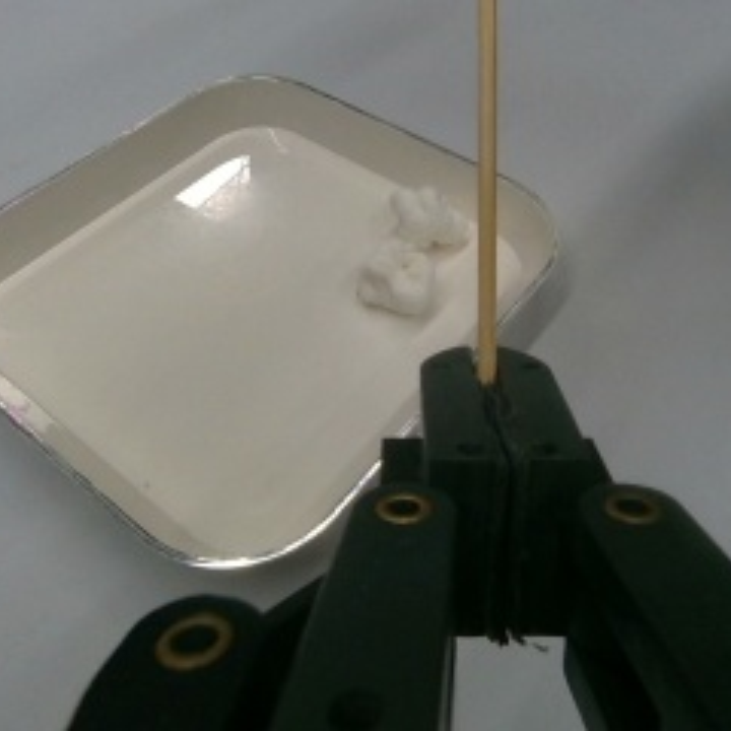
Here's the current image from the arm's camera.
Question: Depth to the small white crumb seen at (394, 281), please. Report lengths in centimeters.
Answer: Its depth is about 19.6 centimeters.

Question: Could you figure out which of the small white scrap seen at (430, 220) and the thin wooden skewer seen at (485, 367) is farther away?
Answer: The small white scrap is deeper.

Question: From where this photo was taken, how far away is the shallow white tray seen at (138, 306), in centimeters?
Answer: Its depth is about 20.6 centimeters.

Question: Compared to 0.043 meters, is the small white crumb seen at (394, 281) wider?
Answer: No.

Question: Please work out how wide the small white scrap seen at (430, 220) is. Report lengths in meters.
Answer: It's about 0.020 meters across.

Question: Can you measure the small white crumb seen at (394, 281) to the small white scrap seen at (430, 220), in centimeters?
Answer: 2.6 centimeters

